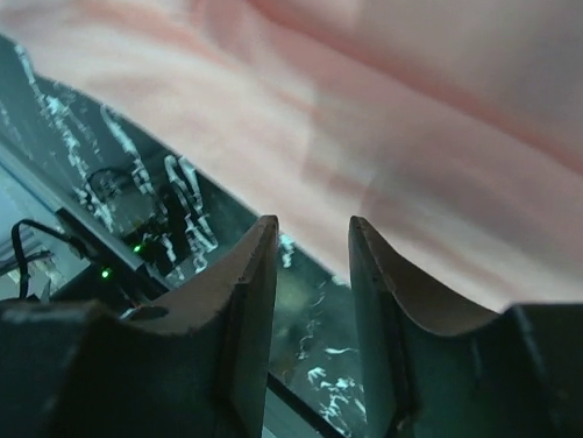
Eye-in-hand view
Sideways adjustment for the pink cloth at pixel (441, 59)? Measure in meters. A rough figure will do. right: 0.03
I need the approach-axis distance from the fingertips to the pink cloth at pixel (441, 59). Measure in meters. A rough figure will do. Number only. 0.01
